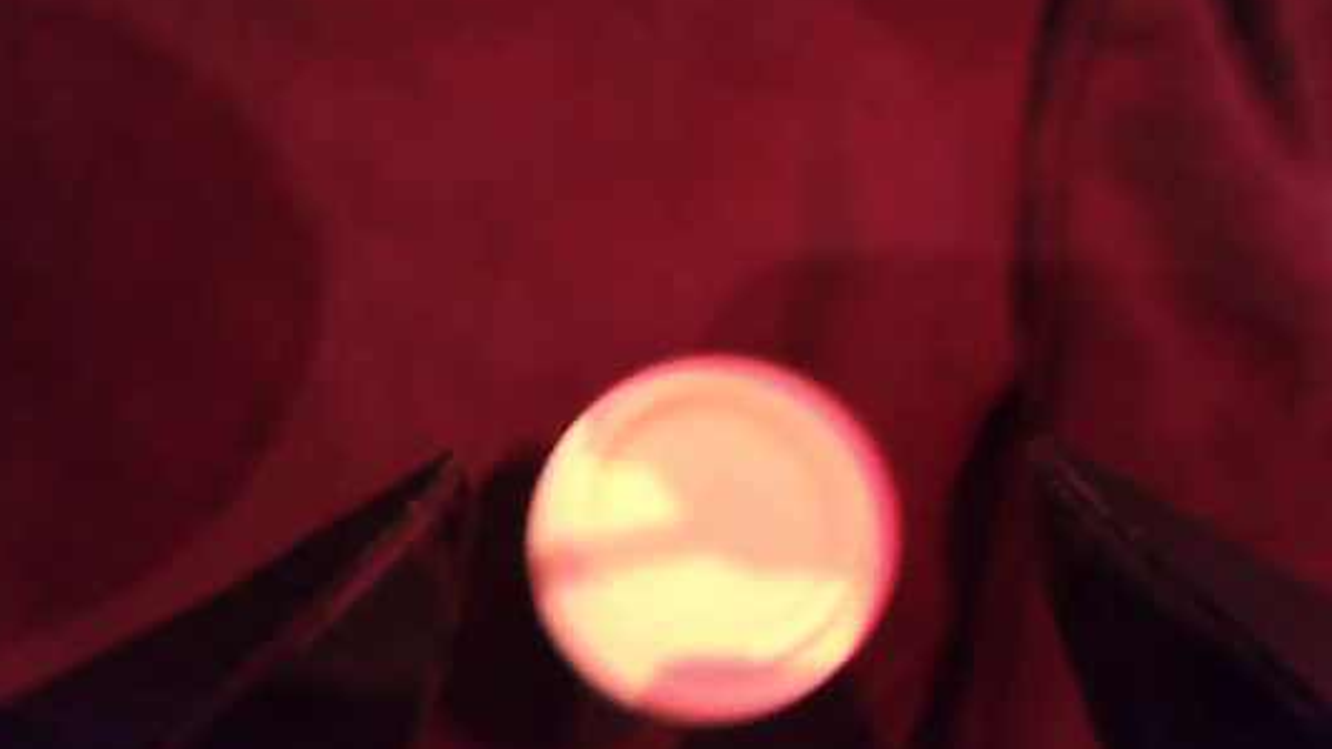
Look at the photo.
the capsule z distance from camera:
11.2 centimetres
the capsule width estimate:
3.7 centimetres
